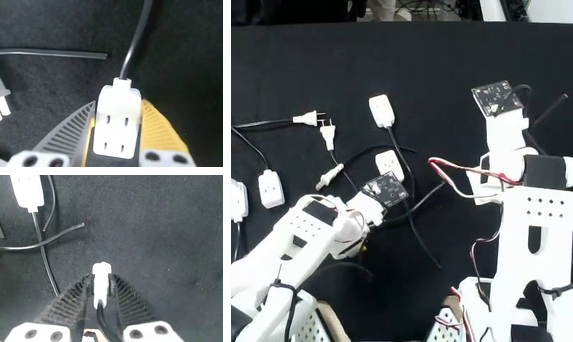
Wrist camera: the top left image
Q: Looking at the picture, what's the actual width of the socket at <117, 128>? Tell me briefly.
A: Just about 3.0 centimetres.
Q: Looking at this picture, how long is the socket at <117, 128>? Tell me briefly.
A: It's 5.5 centimetres long.
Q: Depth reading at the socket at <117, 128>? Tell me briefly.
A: Looks like 10.7 centimetres.
